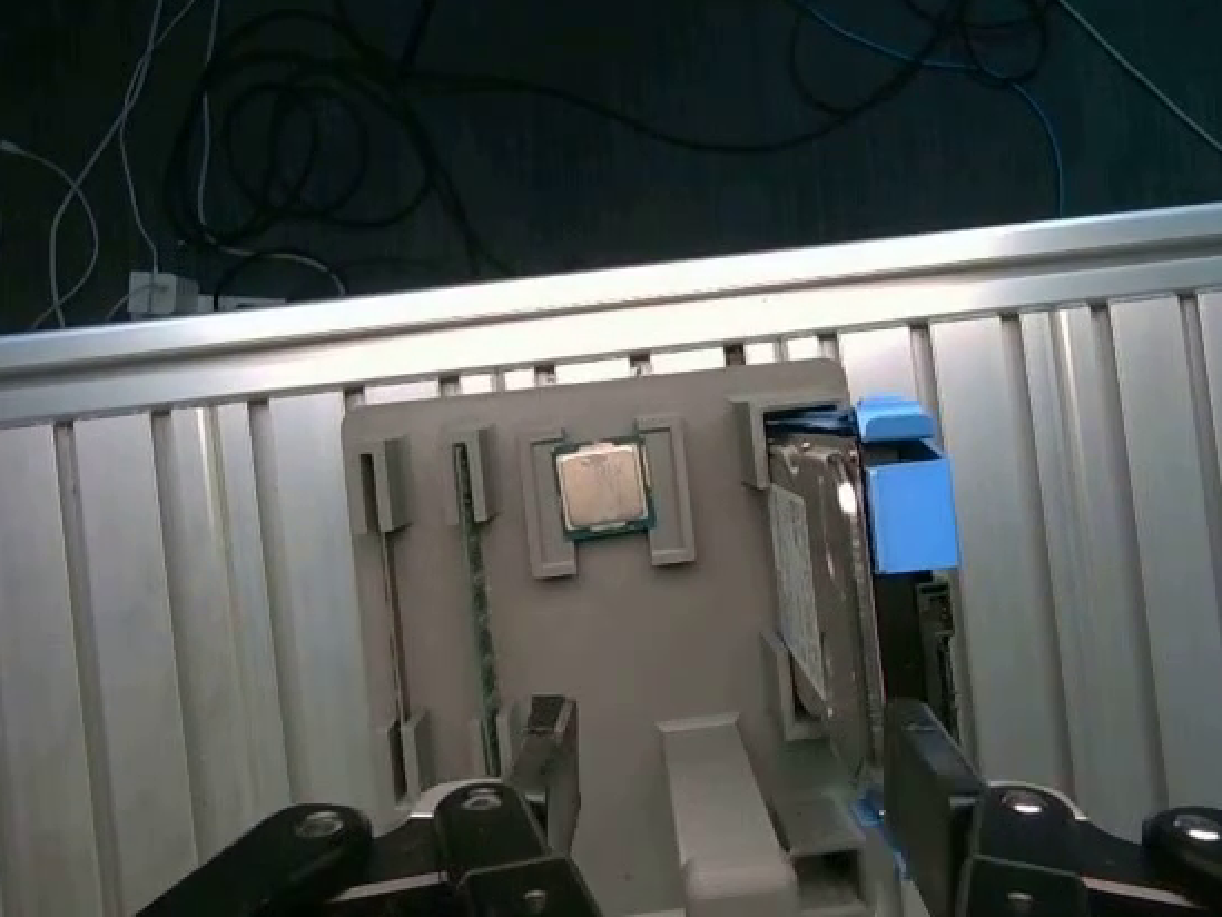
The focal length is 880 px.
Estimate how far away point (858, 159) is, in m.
1.22
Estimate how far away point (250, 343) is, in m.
0.36
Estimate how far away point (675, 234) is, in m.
1.21
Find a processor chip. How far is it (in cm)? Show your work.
Pixel: (604, 481)
Opposite edges: (597, 444), (610, 532)
Apparent size = sqrt((610 - 597)^2 + (532 - 444)^2) = 89 px
Physical size: about 3.5 cm
Depth = focal length * physical size / apparent size = 880 * 3.5 / 89 = 34.6 cm
